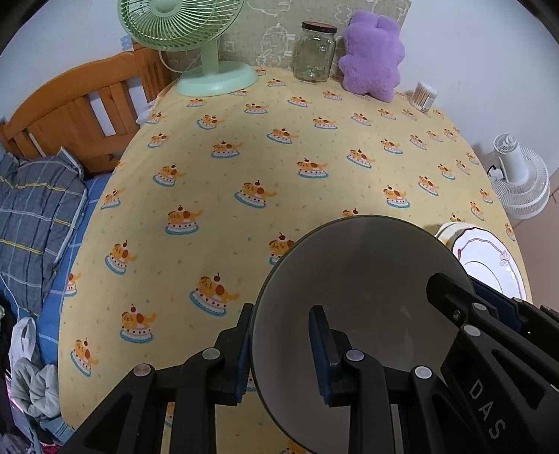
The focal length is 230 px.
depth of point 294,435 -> From the viewpoint of this photo, point 294,435 is 2.7 inches away.
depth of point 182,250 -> From the viewpoint of this photo, point 182,250 is 8.4 inches away.
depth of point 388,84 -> From the viewpoint of this photo, point 388,84 is 15.1 inches away.
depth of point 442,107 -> From the viewpoint of this photo, point 442,107 is 19.5 inches away.
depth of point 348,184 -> From the viewpoint of this photo, point 348,184 is 10.8 inches away.
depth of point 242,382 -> From the viewpoint of this photo, point 242,382 is 2.7 inches away.
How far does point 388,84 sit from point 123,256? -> Point 123,256 and point 388,84 are 21.7 inches apart.
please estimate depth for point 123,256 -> The depth of point 123,256 is 8.0 inches.
